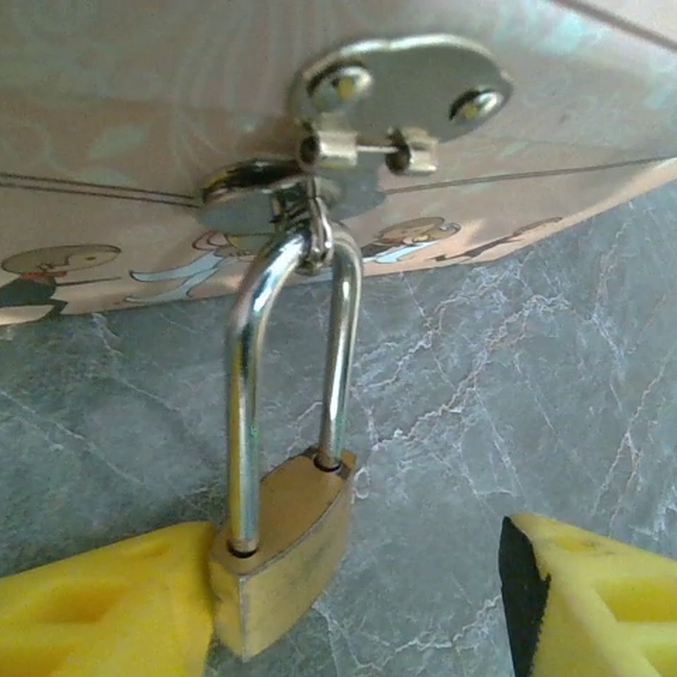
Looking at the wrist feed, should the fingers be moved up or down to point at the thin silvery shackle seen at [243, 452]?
up
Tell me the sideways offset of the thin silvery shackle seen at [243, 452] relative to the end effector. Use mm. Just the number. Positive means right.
-15
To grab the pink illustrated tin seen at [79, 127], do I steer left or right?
left
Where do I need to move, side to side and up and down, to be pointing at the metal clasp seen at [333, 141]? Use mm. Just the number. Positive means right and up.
[-3, 66]
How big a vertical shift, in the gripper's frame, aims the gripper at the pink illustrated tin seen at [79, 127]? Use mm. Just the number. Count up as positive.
68
